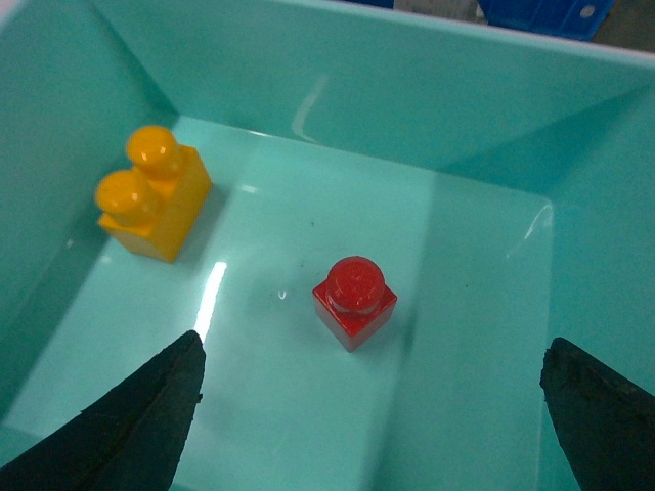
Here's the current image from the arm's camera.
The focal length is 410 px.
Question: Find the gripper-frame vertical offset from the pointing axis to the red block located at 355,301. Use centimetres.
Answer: It's 3.6 centimetres down in the gripper's frame.

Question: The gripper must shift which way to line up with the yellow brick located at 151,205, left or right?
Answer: Confirmed: left.

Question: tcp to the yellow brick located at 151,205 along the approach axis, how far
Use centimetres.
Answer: 11.6 centimetres ahead.

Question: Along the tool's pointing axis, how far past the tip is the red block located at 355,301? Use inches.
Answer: Something like 2.7 inches.

